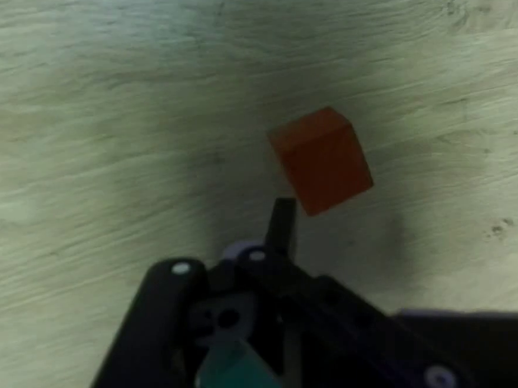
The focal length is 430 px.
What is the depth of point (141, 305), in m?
0.095
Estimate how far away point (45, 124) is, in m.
0.208
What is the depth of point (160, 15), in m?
0.206
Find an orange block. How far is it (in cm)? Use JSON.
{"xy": [328, 166], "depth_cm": 21.3}
